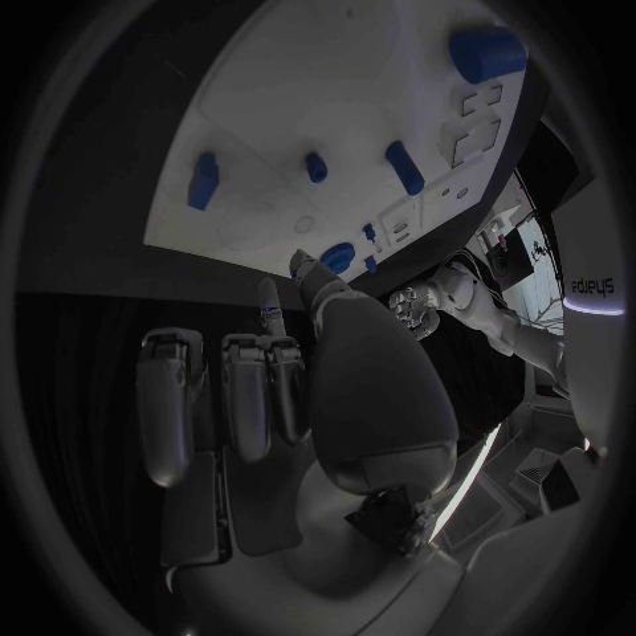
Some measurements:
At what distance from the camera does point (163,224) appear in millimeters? ~110 mm
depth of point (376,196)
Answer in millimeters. ~187 mm
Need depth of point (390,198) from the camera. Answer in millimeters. ~194 mm
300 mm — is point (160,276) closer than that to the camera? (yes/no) yes
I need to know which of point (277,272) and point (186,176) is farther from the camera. point (277,272)
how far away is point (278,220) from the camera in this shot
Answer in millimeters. ~171 mm
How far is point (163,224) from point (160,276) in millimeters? ~73 mm
